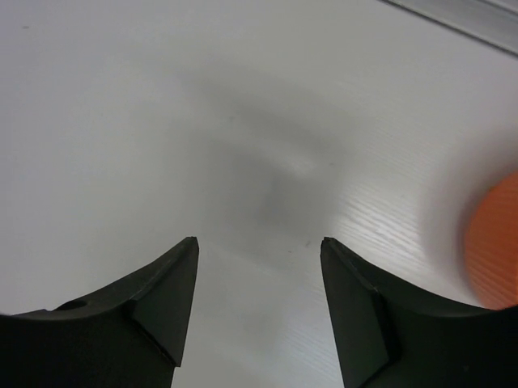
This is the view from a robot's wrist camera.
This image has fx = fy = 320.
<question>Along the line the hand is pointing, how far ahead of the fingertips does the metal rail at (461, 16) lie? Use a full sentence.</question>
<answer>Along the gripper's pointing direction, the metal rail at (461, 16) lies ahead of the fingertips by 8.0 inches.</answer>
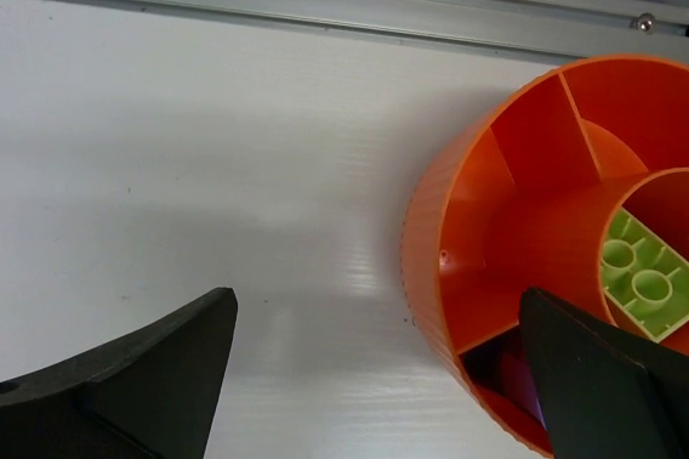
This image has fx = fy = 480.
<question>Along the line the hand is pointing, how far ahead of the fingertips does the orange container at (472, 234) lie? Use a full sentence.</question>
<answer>Along the gripper's pointing direction, the orange container at (472, 234) lies ahead of the fingertips by 2.7 inches.</answer>
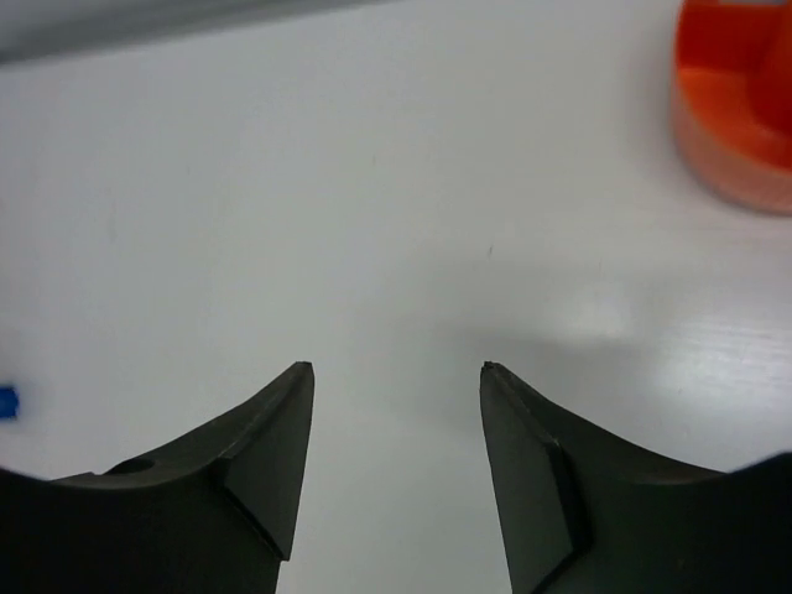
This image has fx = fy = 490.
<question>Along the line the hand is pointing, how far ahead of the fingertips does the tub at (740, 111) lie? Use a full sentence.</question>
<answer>Along the gripper's pointing direction, the tub at (740, 111) lies ahead of the fingertips by 7.5 inches.</answer>
